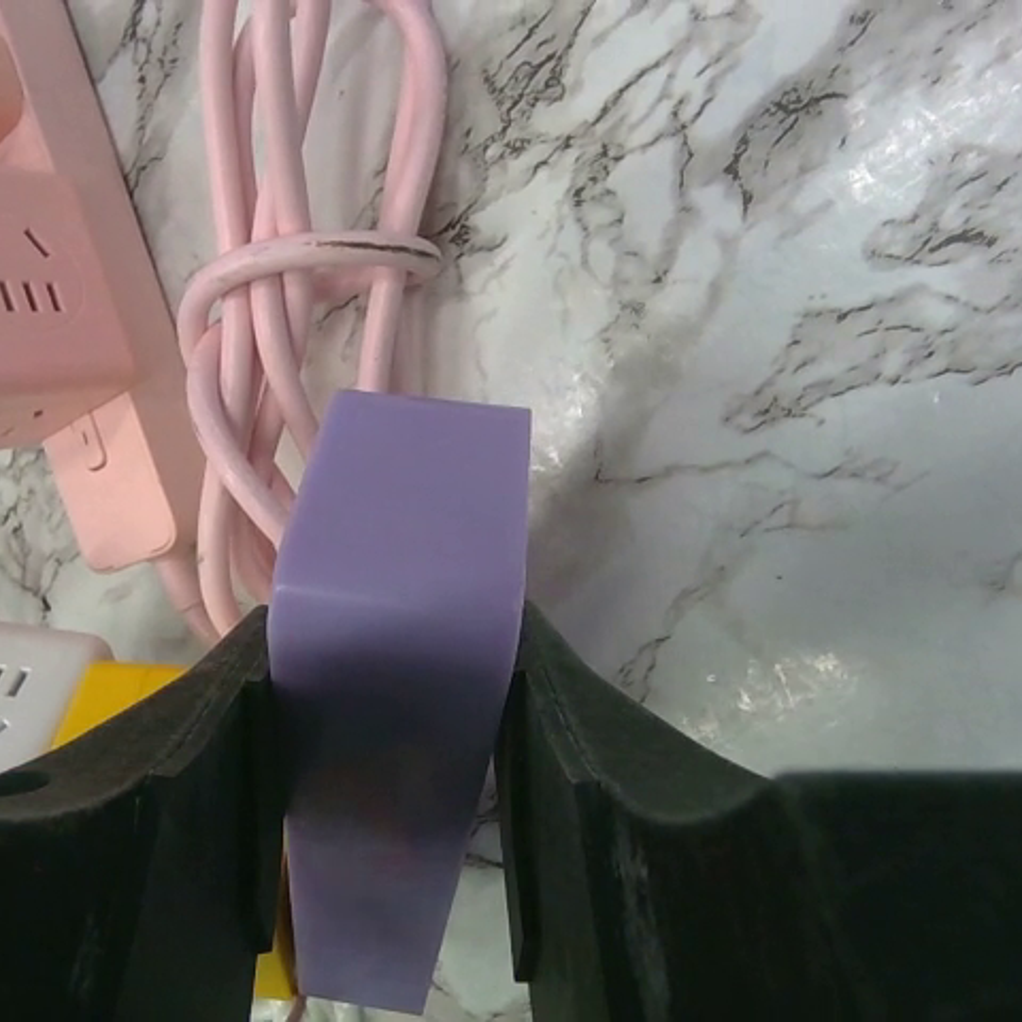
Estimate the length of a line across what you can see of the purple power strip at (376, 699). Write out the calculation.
Actual size ≈ 2.9 cm
Endpoints: (278, 687), (500, 715)
Size in the image = √((500 - 278)² + (715 - 687)²) = 224 px
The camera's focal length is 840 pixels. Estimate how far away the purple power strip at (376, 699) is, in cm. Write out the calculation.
Depth = focal length · actual size / size in the image = 840 · 2.9 / 224 = 10.9 cm
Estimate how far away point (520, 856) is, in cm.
10.3
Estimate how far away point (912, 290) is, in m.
0.157
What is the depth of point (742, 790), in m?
0.068
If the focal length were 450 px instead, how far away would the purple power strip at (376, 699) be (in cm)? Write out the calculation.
Depth = focal length · actual size / size in the image = 450 · 2.9 / 224 = 5.8 cm
